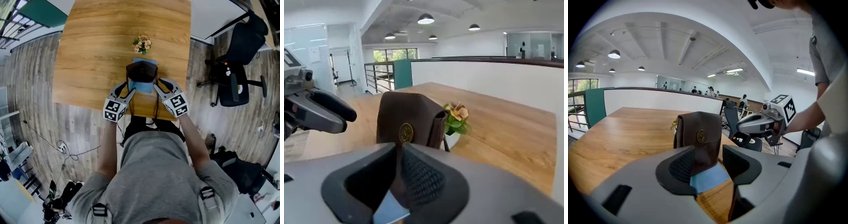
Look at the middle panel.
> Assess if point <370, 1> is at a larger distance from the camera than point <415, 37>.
Nope.
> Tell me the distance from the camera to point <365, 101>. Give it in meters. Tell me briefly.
Estimated at 0.73 m.
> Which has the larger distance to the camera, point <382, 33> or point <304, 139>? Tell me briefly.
Looks like point <382, 33>.
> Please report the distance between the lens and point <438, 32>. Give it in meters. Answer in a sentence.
The camera is 5.26 m from point <438, 32>.
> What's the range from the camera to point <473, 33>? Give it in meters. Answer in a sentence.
It's about 4.59 m away.
